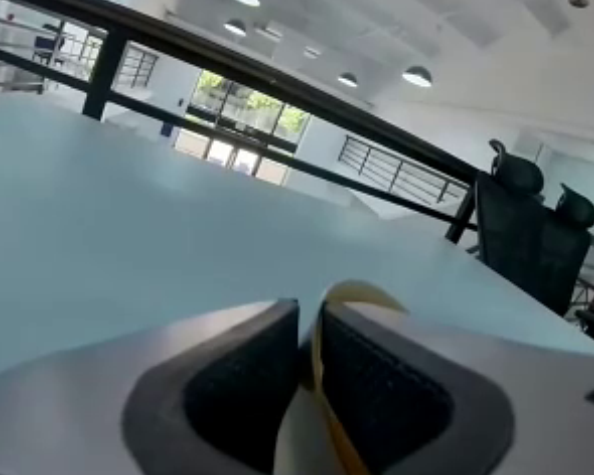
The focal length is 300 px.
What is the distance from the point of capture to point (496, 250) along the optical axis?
0.908 m

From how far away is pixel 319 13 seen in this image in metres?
4.844

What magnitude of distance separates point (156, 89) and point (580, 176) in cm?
900.6

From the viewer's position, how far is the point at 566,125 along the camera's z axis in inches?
122.86

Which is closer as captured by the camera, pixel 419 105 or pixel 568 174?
pixel 568 174

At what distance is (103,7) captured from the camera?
56.1 cm

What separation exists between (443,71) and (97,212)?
21.527 feet

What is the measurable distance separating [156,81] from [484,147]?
23.399 ft

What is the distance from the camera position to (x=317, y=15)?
4.934 metres

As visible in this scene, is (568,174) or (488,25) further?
(568,174)

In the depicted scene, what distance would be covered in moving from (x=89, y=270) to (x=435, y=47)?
634.5 centimetres

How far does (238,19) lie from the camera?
5.482 meters

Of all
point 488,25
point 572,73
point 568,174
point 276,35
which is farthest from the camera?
point 276,35

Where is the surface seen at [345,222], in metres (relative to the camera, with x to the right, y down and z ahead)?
(0.106, -0.031, 0.666)

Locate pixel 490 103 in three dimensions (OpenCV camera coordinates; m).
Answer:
(3.317, -2.123, 4.244)

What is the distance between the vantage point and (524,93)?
11.988ft

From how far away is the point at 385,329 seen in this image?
9.6 cm
